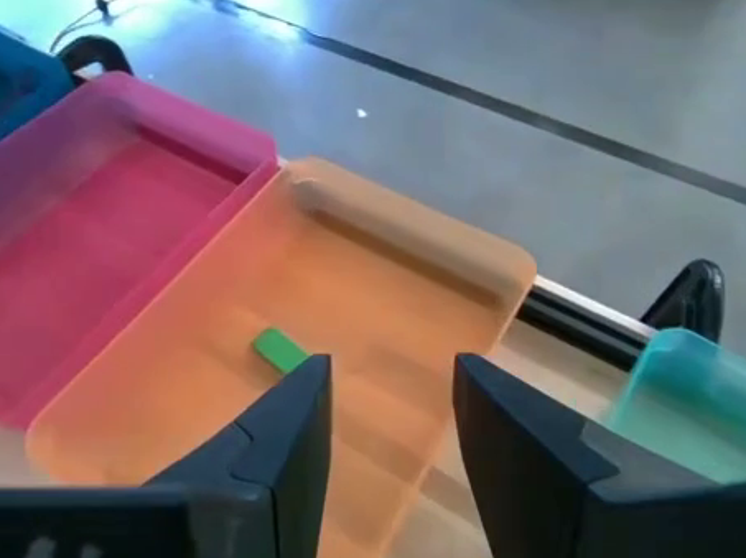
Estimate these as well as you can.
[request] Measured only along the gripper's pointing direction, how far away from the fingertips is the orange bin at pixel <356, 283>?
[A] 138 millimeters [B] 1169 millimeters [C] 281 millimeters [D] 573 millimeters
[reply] C
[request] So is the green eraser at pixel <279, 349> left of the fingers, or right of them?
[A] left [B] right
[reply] A
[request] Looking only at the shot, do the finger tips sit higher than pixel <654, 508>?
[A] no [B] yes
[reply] B
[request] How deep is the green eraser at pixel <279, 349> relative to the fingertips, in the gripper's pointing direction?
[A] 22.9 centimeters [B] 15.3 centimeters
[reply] A
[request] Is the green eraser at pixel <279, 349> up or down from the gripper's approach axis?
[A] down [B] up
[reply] A
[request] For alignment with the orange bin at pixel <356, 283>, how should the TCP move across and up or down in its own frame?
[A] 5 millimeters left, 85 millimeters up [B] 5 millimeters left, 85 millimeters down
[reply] B
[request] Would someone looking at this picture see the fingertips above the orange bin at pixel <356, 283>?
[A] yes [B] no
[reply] B
